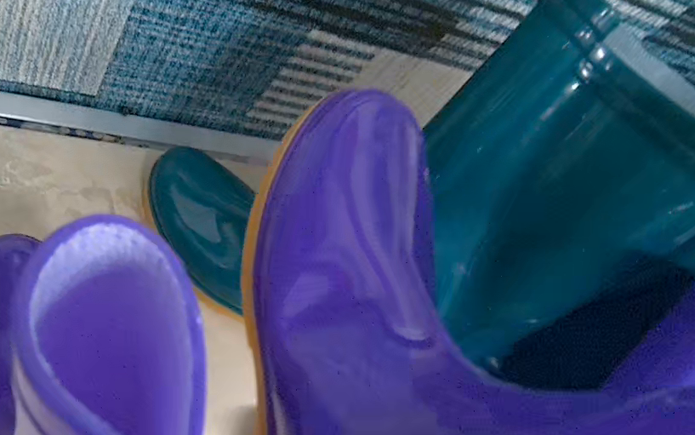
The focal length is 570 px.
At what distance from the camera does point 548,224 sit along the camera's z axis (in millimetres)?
370

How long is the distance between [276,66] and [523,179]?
8.49 inches

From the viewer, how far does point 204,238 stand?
1.354 feet

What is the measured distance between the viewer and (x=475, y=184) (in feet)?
1.166

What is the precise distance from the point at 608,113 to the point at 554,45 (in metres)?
0.044

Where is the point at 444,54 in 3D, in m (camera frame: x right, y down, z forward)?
(0.070, -0.125, 0.528)

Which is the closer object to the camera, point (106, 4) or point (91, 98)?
point (106, 4)

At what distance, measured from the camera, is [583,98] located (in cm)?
33.8

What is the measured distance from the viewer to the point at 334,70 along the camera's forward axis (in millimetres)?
505

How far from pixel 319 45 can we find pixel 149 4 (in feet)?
0.466

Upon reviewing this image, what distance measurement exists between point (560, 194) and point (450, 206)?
2.18 inches

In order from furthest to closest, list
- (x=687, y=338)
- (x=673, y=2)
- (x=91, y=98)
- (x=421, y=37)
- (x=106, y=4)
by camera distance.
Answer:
(x=673, y=2) > (x=421, y=37) > (x=91, y=98) > (x=106, y=4) > (x=687, y=338)

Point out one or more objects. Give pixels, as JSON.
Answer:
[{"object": "slim purple boot", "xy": [82, 421]}]

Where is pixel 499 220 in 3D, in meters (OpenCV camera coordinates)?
(0.079, 0.003, 0.368)

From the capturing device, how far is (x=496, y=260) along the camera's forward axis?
0.383 meters

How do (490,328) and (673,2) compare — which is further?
(673,2)

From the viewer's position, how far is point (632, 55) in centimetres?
34.5

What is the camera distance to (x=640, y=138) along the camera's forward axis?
1.144 ft
